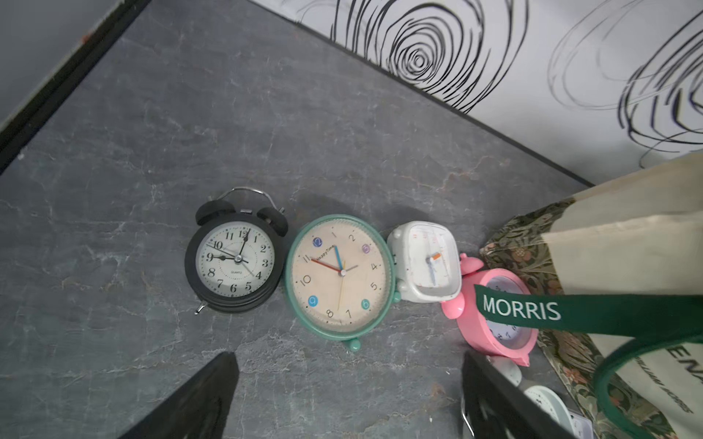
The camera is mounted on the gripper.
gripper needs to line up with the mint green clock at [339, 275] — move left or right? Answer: left
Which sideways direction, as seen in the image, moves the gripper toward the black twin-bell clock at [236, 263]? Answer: left
